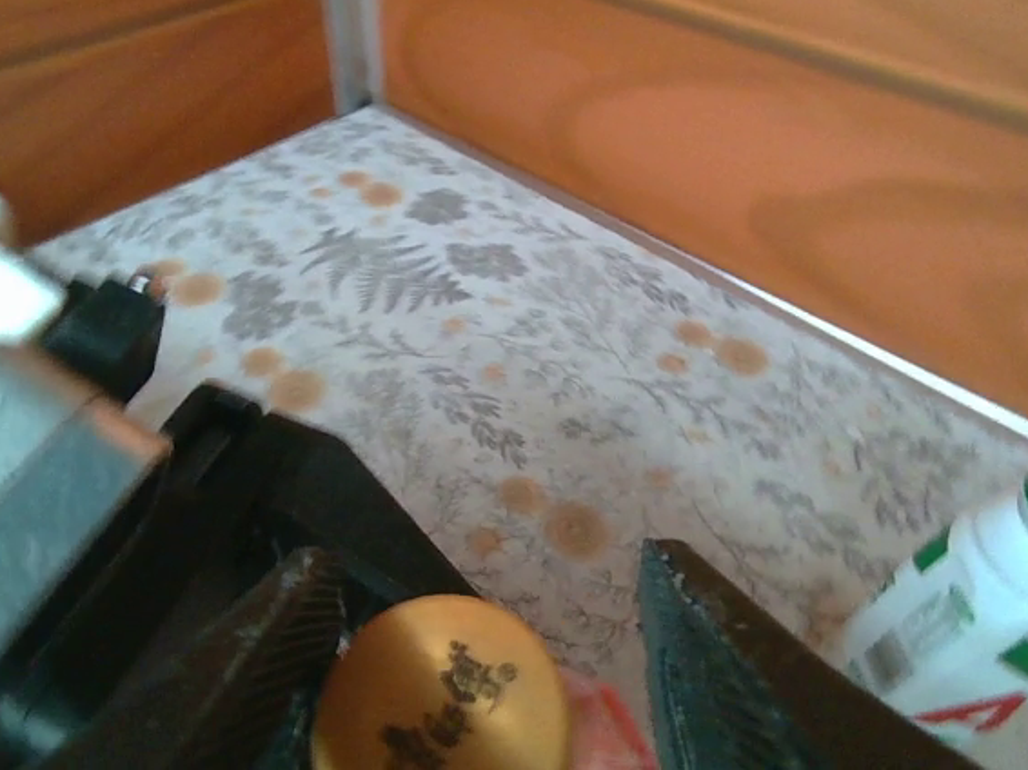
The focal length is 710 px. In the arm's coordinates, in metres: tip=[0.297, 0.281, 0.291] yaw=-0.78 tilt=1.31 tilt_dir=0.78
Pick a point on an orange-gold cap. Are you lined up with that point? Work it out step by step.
Orange-gold cap: pixel (438, 694)
Spot straight below the gripper: below the picture
Offset right in the picture: about -0.006 m
Offset up in the picture: about -0.020 m (as if seen from straight overhead; perspective puts the point's pixel above the landing spot)
Picture right, in the arm's axes = (cos(yaw), sin(yaw)) = (cos(-0.78), sin(-0.78)) = (0.711, -0.703)
Picture up, in the arm's axes = (-sin(yaw), cos(yaw)) = (0.703, 0.711)
Move = offset right * picture right + offset up * picture up = -0.006 * (0.711, -0.703) + (-0.020) * (0.703, 0.711) = (-0.018, -0.010) m
Target = tip + move = (0.297, 0.281) + (-0.018, -0.010) = (0.279, 0.271) m
Length of the move = sqrt((-0.018)^2 + (-0.010)^2) = 0.021 m
Lined up (within 0.02 m)? 0.021 >= 0.02, so no
